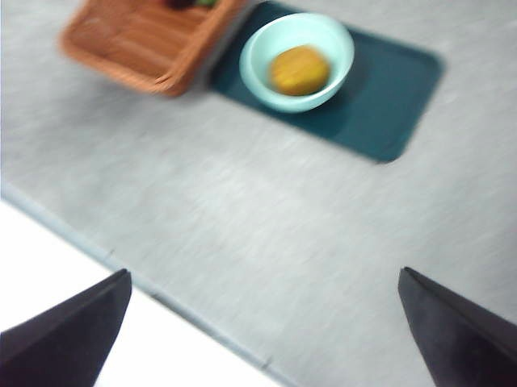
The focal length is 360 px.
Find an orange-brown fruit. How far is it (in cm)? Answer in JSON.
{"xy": [299, 70], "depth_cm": 41.6}
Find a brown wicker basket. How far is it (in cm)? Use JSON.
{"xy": [145, 41], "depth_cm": 51.7}
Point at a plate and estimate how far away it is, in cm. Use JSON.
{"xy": [387, 97], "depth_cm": 43.7}
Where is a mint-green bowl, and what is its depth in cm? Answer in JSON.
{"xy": [258, 56], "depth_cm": 43.4}
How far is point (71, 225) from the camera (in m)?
0.449
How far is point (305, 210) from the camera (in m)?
0.409
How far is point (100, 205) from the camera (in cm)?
45.2
